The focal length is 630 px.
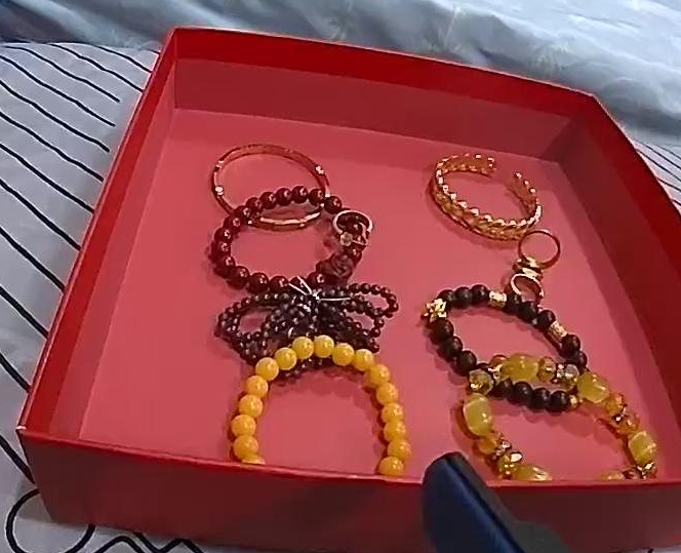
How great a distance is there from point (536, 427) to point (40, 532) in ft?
0.55

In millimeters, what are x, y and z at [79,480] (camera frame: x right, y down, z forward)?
(-60, 49, 135)

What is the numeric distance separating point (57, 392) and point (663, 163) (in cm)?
41.5

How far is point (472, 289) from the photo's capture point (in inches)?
10.10

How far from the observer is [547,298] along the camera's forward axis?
27.1 centimetres

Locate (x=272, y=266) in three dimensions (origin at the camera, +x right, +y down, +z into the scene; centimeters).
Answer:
(-2.7, -0.4, 24.9)

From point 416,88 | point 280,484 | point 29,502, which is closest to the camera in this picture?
point 280,484

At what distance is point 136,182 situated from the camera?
234 millimetres

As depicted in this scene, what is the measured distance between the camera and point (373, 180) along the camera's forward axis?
30.7 cm

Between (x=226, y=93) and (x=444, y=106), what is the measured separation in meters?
0.12

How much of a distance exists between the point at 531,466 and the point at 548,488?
0.06m

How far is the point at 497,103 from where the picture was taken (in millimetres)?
334

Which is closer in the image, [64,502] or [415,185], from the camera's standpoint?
[64,502]

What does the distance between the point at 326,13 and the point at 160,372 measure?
341 mm

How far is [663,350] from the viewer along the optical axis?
10.02 inches

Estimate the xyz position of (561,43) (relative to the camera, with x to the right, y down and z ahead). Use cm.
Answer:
(18.8, -18.1, 46.7)

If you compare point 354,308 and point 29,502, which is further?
point 354,308

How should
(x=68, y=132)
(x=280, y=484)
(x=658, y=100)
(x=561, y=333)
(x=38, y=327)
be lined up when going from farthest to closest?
(x=658, y=100), (x=68, y=132), (x=561, y=333), (x=38, y=327), (x=280, y=484)

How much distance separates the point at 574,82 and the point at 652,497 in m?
0.40

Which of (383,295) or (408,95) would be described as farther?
(408,95)

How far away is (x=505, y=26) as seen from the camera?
45.8cm

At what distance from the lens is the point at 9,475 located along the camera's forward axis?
6.35 inches

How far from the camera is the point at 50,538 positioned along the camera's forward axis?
0.498 feet
